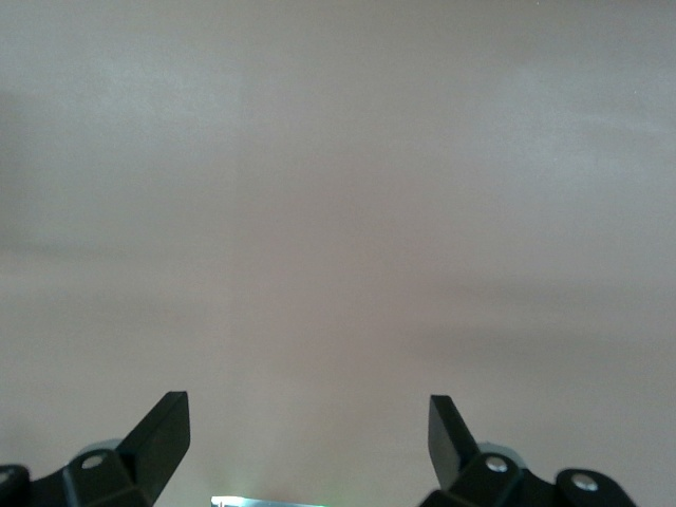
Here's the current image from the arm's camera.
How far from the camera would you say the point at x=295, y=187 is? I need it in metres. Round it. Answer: 0.55
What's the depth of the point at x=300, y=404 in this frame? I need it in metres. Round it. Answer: 0.61
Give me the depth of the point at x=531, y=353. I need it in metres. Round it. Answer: 0.59
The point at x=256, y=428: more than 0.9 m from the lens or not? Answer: No.
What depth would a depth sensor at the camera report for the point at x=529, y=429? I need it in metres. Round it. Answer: 0.62
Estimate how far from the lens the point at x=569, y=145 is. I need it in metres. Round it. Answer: 0.54
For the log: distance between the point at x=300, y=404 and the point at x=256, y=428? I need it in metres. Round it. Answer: 0.08
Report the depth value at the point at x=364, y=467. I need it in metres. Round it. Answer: 0.63
